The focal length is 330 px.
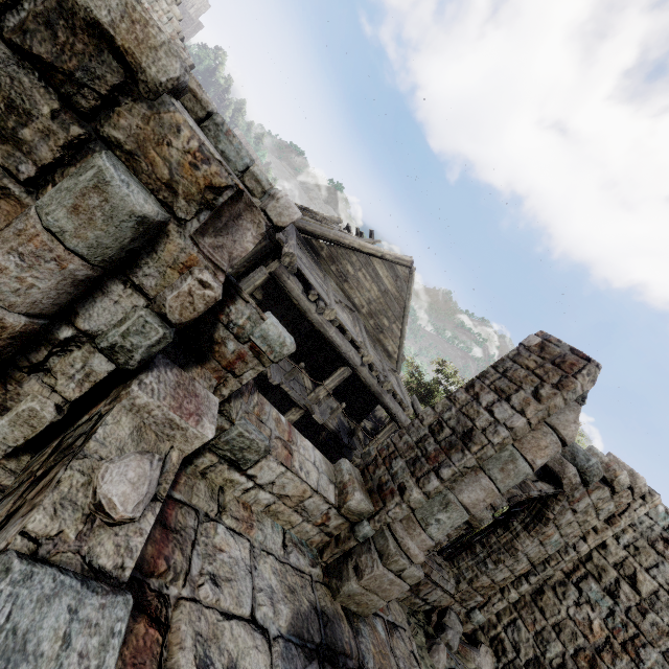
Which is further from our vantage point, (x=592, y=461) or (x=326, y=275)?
(x=326, y=275)

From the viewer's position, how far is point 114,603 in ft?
6.08

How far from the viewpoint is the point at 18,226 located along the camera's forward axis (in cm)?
184

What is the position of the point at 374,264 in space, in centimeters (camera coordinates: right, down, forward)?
(155, -268, 1290)

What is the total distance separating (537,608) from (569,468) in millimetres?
3873

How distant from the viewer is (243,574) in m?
3.88

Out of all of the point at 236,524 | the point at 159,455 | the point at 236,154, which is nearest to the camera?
the point at 159,455

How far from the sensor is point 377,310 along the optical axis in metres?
13.9

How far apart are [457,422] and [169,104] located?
18.8ft

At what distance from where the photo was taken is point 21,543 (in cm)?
173

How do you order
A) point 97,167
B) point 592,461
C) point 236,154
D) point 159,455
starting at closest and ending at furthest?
1. point 97,167
2. point 159,455
3. point 236,154
4. point 592,461

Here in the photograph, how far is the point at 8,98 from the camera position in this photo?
1.73 m

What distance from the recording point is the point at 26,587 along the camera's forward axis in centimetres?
159

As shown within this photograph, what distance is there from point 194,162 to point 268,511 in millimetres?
4729

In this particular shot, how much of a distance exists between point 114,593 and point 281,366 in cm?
950

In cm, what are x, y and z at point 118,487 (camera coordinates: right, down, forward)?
(-137, 97, 213)

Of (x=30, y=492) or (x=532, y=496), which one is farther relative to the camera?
(x=532, y=496)

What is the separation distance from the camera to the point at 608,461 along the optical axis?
7484 mm

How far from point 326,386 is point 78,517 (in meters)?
9.68

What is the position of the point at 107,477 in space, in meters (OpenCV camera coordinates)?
(-1.44, 0.91, 2.12)

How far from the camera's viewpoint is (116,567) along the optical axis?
2057mm

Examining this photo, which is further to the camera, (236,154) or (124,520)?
(236,154)

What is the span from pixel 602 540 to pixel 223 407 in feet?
31.2
